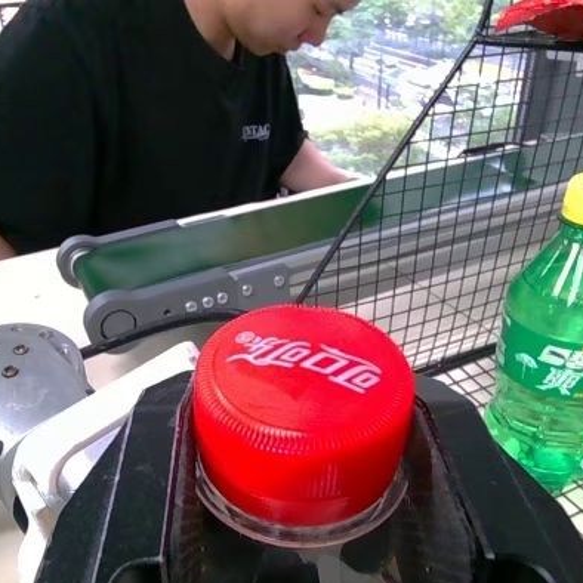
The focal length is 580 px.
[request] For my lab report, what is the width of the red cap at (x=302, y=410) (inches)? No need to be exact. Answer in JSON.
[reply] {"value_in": 1}
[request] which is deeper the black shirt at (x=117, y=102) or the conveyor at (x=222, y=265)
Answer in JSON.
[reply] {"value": "black shirt"}
